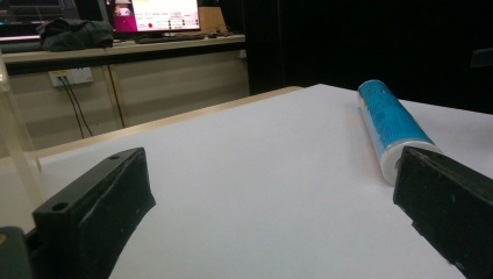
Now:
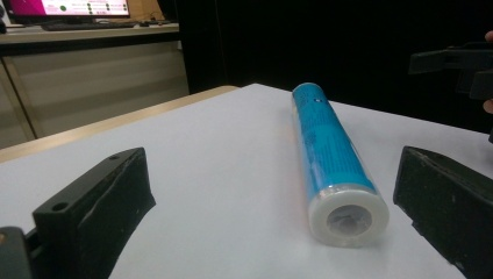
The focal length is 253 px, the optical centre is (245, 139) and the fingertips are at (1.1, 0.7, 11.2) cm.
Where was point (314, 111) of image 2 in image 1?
[381, 99]
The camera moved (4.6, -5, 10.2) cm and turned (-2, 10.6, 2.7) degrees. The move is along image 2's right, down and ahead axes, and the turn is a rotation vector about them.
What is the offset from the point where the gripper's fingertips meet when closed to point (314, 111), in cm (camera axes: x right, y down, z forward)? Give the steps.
Match in image 1: (381, 99)
Lens distortion: small
Corrected for the turn = (381, 99) rotated by (2, -10.6, -2.7) degrees = (324, 88)
Disparity in y = 88 - 111 = -23 px
Pixels from centre = 88 - 139 = -51 px
Depth = (focal length * move down - pixels from centre * move ahead) / disparity = (253 * (-5) - (-51) * 10.2) / (-23) = (-1265 - (-520.2)) / (-23) = -744.8 / (-23) = 32.4 cm
Right of the camera = (x - centre x) * depth / focal length = (314 - 245) * 32.4 / 253 = 8.8 cm
Down from the camera = (y - centre y) * depth / focal length = (111 - 139) * 32.4 / 253 = -3.6 cm
Offset = (right, down, depth) - fingertips = (8.8, -3.6, 32.4) - (1.1, 0.7, 11.2) = (7.7, -4.3, 21.2) cm
If I closed now, would that point be between the fingertips? no
